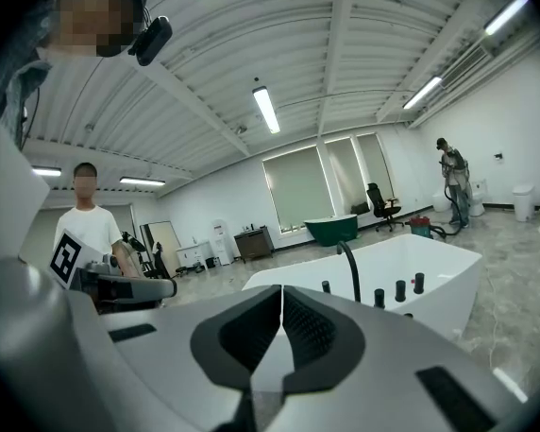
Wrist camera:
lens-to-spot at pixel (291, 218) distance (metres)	4.60
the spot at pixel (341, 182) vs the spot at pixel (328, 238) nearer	spot at pixel (328, 238)
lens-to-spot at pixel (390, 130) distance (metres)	3.42
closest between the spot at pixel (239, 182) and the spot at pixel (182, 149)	spot at pixel (182, 149)
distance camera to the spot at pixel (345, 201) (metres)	4.13
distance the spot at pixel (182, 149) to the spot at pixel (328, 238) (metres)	4.42
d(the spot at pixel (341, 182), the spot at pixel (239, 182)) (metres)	3.33
